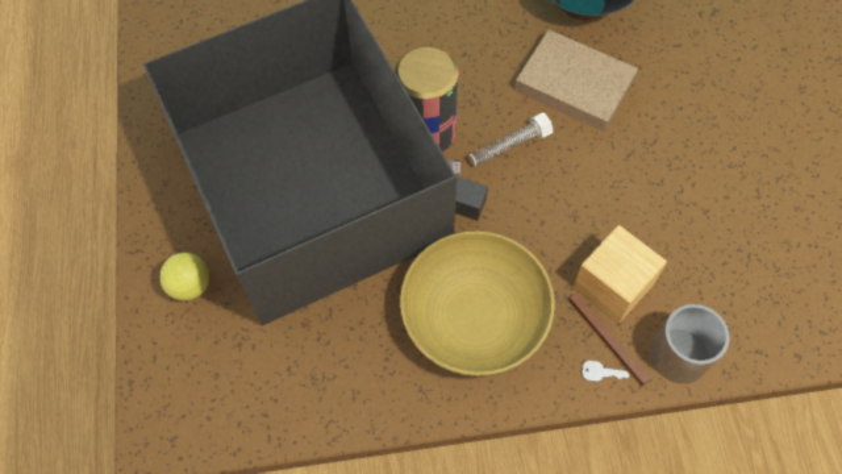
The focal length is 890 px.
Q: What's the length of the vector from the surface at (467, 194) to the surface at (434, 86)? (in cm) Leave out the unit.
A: 12.4
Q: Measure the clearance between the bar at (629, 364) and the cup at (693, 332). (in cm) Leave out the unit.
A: 1.5
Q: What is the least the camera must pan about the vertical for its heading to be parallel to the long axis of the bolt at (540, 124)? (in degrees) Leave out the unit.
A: 62
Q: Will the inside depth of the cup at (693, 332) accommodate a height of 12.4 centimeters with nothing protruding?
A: No.
